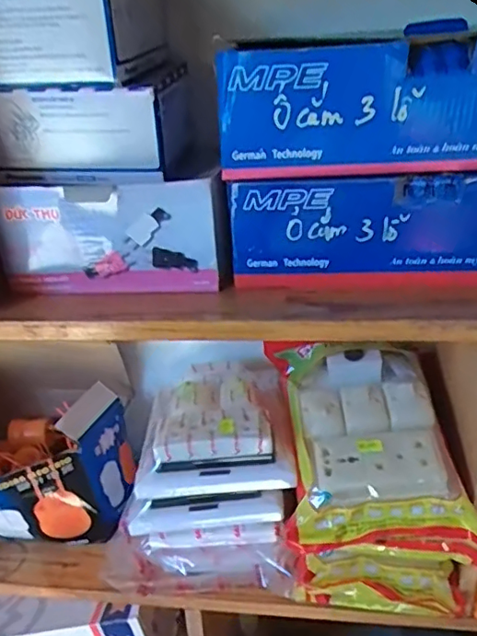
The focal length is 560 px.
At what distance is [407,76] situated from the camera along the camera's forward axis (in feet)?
1.206

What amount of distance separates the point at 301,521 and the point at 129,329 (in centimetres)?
20.7

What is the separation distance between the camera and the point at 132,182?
1.415 feet

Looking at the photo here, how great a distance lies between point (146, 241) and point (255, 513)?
0.256 metres

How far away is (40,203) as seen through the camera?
43.3cm

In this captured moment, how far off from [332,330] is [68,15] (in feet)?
0.890

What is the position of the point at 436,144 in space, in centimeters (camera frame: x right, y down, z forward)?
(13.4, -11.7, 39.1)

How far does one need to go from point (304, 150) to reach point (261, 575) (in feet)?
1.297

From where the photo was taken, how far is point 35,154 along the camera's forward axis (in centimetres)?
44.7

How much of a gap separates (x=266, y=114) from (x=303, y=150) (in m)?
0.035

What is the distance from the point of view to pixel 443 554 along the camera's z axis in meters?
0.473

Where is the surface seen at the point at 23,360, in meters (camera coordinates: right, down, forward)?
(-0.245, 0.049, 0.634)

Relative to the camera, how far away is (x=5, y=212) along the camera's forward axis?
0.439 metres

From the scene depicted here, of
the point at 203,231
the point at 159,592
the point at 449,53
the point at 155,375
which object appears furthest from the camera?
the point at 155,375

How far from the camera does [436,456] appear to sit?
451mm

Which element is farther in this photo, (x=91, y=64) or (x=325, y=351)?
(x=325, y=351)

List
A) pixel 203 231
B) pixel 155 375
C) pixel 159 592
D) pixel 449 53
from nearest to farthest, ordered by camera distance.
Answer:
1. pixel 449 53
2. pixel 203 231
3. pixel 159 592
4. pixel 155 375

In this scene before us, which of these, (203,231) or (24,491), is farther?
(24,491)

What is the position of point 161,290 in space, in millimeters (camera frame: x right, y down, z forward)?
(-63, -22, 458)

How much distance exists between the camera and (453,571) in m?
0.483

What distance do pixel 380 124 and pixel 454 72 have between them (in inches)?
2.07

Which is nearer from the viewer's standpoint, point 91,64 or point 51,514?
point 91,64

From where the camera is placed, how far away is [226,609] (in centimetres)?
52.5
